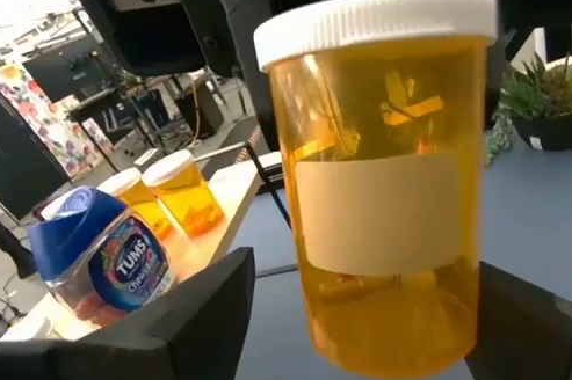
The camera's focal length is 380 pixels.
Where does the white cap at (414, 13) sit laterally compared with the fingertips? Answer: 0.5 cm to the right
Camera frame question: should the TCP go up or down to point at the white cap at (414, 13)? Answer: up
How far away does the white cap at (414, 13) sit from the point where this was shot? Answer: 5.5 cm
